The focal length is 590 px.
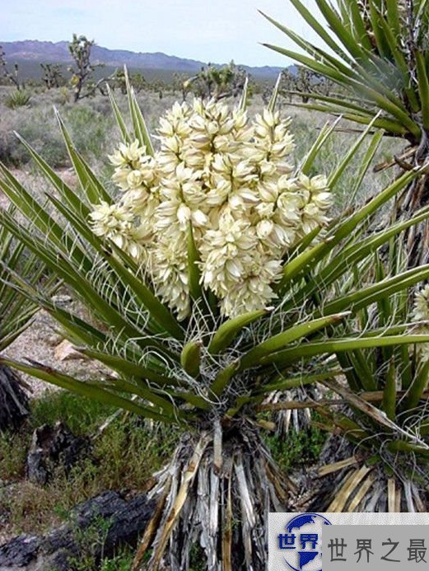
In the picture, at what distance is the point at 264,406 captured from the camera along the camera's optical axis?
184 centimetres

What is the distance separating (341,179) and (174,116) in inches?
152

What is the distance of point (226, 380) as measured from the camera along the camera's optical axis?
1596mm

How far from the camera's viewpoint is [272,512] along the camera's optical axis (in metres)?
1.92

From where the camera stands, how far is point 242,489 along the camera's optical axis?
5.92 ft

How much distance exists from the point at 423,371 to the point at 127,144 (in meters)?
1.21

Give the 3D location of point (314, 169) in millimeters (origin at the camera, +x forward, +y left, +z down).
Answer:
(5856, -994, -1159)

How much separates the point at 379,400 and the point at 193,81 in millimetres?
17337

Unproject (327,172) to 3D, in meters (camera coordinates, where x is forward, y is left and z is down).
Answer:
(5.63, -1.08, -1.08)

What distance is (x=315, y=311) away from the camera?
170 cm

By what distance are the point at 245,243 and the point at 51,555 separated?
166 cm

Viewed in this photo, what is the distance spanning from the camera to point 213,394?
1683 millimetres

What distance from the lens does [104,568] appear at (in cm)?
225

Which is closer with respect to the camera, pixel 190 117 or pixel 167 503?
pixel 190 117

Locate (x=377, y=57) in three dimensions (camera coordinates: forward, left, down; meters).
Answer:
(2.53, -0.70, -0.98)

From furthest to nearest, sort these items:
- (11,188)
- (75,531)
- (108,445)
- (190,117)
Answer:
1. (108,445)
2. (75,531)
3. (11,188)
4. (190,117)

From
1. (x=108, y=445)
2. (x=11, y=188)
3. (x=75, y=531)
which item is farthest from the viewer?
(x=108, y=445)

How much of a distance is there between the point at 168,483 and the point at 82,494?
0.83 meters

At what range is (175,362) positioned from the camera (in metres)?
1.72

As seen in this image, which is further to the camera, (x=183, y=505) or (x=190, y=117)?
(x=183, y=505)

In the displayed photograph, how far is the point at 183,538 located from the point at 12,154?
8.90 m

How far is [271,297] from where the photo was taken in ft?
4.95

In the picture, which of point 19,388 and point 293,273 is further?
point 19,388
